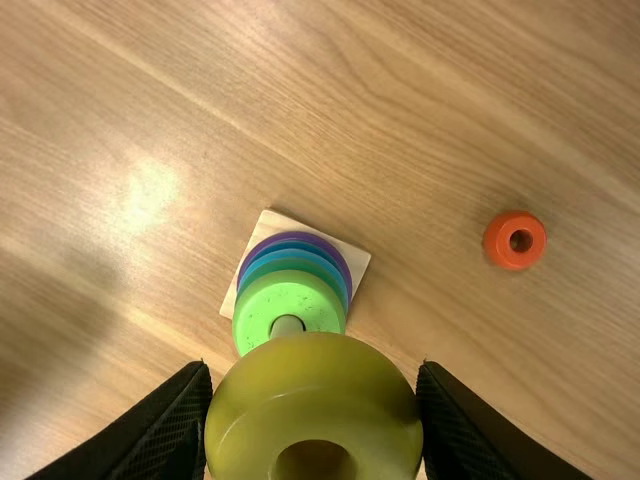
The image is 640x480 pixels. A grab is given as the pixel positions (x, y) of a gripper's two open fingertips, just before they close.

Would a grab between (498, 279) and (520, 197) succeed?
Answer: Yes

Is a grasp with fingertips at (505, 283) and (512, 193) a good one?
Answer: Yes

